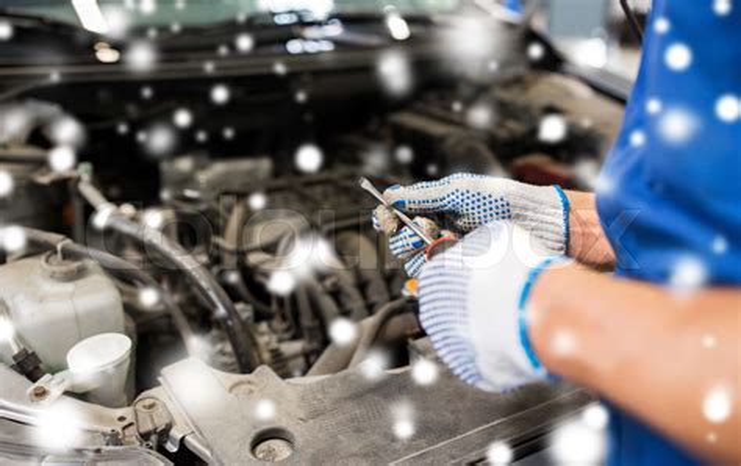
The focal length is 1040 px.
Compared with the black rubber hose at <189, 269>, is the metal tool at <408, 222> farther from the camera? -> No.
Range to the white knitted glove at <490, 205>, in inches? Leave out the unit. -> 40.6
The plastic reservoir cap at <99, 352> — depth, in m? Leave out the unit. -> 1.051
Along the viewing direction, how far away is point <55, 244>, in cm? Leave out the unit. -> 116.2
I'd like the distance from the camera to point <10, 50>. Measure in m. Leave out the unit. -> 1.417
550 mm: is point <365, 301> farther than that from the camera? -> Yes.
